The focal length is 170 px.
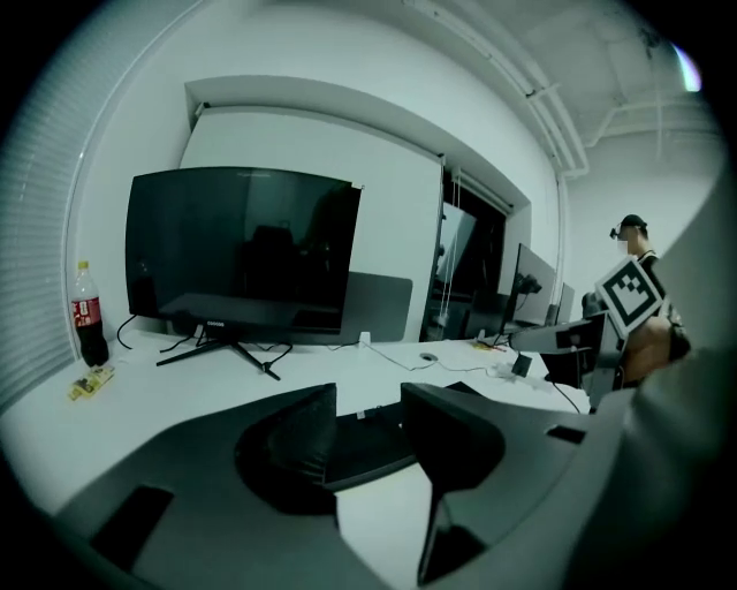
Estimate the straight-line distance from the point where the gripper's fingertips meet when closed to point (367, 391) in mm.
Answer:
309

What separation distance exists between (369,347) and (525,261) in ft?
2.40

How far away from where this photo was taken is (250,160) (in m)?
0.53

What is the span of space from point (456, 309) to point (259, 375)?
1205mm

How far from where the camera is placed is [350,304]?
21.60 inches

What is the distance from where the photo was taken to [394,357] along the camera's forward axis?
1.796 feet

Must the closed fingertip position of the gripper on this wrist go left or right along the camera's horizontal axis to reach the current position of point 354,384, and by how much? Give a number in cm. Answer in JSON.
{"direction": "left", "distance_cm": 3.8}

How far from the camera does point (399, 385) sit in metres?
0.40

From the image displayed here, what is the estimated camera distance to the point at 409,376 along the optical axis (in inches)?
17.69

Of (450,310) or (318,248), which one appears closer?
(318,248)

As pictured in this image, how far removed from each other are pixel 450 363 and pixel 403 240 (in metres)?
0.58

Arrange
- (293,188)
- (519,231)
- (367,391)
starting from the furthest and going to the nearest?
(519,231) > (367,391) > (293,188)

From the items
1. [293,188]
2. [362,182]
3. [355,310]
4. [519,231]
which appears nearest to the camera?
[293,188]

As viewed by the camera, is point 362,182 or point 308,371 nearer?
point 308,371

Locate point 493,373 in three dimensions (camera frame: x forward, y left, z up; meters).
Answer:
(0.472, -0.416, -0.257)

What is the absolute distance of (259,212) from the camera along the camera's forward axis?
317mm

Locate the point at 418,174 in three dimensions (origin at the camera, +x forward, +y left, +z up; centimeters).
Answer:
(78.0, -26.9, 63.3)

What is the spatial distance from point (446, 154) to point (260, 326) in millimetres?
1216

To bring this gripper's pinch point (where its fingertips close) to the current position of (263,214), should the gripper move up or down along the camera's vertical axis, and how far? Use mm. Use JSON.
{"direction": "up", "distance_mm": 227}

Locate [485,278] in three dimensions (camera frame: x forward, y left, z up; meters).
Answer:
(1.315, -1.009, 0.152)

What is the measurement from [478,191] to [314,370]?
1448 mm

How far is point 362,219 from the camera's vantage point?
0.73 metres

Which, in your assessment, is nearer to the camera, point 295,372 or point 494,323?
point 295,372

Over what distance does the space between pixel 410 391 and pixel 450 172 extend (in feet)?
4.30

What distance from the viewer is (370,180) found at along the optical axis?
706mm

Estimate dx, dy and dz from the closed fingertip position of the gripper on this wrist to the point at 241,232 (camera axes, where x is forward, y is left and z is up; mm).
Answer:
(205, 278, 191)

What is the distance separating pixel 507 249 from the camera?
1209 mm
